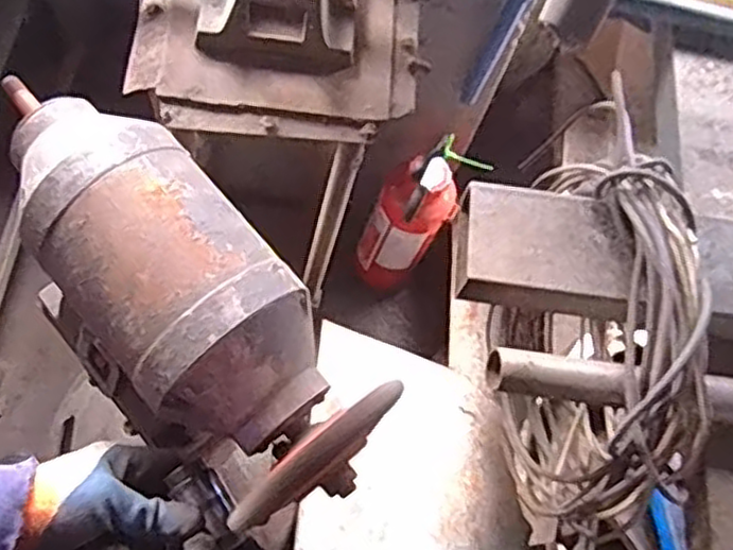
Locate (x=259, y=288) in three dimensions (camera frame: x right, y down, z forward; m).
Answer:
(-0.064, 0.008, 0.439)

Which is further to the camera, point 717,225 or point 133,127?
point 717,225

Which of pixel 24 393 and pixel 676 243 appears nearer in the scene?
pixel 676 243

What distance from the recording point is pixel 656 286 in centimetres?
66.9

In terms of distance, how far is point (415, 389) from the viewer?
4.630 ft

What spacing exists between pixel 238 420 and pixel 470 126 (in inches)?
39.46

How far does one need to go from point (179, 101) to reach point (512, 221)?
399 millimetres

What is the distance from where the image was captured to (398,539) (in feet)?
4.25

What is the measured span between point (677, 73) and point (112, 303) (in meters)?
0.69

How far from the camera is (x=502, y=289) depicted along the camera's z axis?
0.68 meters

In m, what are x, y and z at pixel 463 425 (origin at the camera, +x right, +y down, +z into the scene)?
(0.175, 0.284, 1.449)

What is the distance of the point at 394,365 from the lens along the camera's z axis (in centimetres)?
138.6

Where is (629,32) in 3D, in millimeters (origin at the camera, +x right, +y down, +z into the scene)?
(513, -481, 1611)

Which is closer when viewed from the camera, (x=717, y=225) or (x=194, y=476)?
(x=194, y=476)

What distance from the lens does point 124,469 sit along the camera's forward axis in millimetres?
480

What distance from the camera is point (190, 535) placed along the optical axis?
1.496 feet

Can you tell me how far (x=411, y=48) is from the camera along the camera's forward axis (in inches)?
36.51

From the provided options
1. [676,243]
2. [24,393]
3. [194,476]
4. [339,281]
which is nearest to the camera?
[194,476]

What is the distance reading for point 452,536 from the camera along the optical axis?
4.471 ft

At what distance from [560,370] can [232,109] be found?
17.97 inches

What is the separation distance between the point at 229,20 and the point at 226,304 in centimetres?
53.1

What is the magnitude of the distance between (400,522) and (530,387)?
732mm

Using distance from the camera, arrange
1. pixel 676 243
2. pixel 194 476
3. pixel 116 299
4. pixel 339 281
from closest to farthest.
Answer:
pixel 116 299
pixel 194 476
pixel 676 243
pixel 339 281
